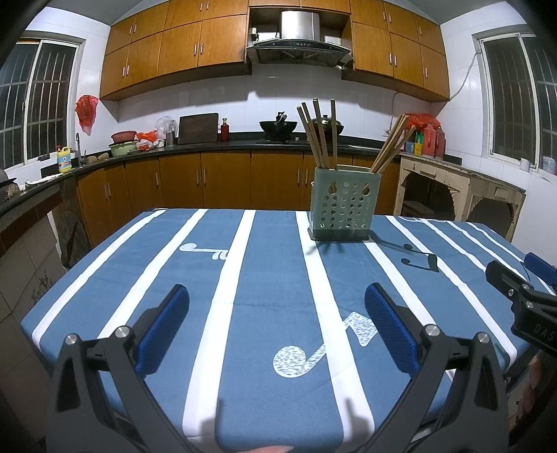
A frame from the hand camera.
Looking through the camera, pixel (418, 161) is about 46.2 in away.
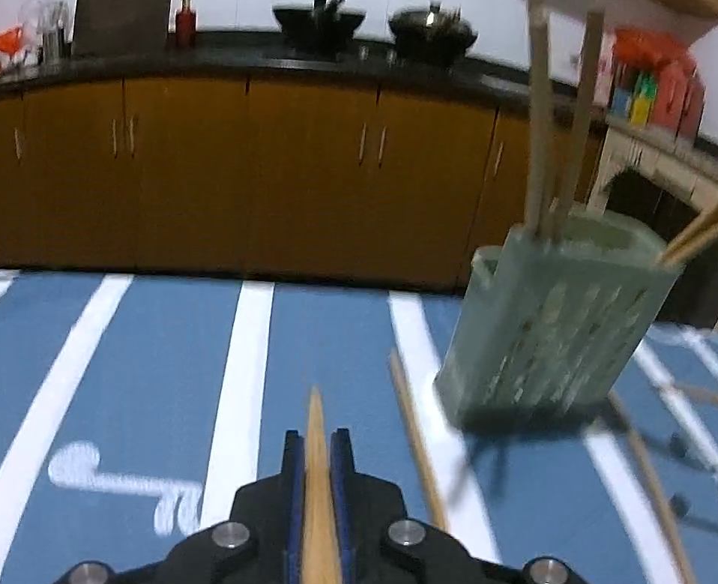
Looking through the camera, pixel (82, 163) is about 49.7 in away.
